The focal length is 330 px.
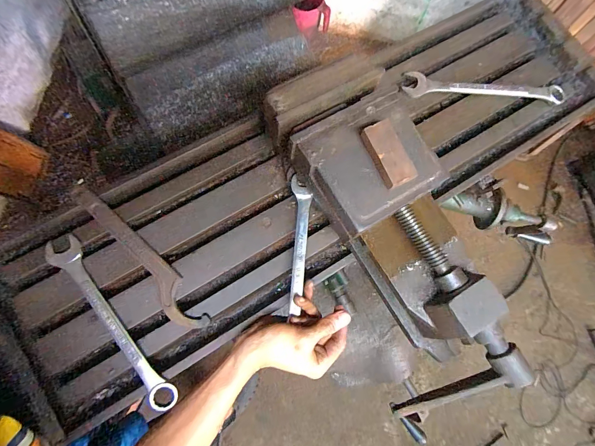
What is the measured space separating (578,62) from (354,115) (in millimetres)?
512

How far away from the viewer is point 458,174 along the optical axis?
0.535m

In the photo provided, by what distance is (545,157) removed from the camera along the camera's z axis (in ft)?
5.272

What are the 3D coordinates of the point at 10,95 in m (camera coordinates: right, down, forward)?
(-1.084, -0.483, 1.237)

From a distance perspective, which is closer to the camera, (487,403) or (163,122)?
(163,122)

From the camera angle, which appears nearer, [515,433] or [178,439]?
[178,439]

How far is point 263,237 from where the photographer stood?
450mm

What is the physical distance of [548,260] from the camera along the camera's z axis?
58.83 inches

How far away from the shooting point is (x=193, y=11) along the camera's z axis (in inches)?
22.46

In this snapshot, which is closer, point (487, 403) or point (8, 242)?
point (8, 242)

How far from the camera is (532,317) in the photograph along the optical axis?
4.678ft

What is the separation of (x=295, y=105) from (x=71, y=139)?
1.398 meters

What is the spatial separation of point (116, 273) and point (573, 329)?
180.7 cm

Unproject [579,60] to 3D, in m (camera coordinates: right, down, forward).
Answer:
(0.512, -0.296, 0.590)

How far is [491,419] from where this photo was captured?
50.35 inches

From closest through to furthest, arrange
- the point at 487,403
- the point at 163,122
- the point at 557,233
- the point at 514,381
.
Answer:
the point at 514,381, the point at 163,122, the point at 487,403, the point at 557,233

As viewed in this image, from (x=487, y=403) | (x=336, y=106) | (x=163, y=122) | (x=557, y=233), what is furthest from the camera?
(x=557, y=233)

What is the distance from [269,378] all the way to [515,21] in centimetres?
138.8

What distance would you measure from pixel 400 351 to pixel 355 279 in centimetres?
15.8

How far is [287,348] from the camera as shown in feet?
1.200

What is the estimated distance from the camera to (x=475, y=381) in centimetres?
36.1

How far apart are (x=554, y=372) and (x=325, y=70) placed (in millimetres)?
1686

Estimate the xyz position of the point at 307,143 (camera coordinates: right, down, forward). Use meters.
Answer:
(0.011, -0.092, 0.377)
